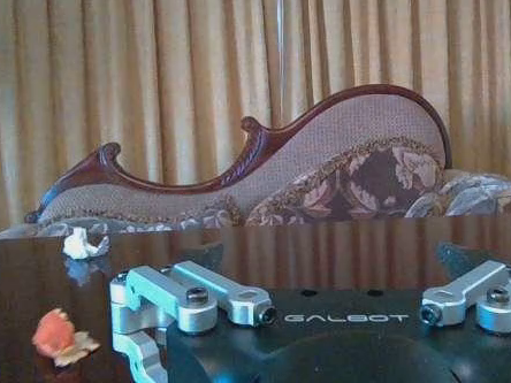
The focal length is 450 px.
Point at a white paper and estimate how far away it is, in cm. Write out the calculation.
Position in the image: (77, 247)
Endpoints: (63, 243), (108, 243)
Size in the image = 108 − 63 = 45 px
True size ≈ 5.3 cm
Distance = focal length × true size / size in the image = 450 × 5.3 / 45 = 53.0 cm
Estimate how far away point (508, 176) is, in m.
2.376
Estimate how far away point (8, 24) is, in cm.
223.4
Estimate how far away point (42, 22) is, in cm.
223.9
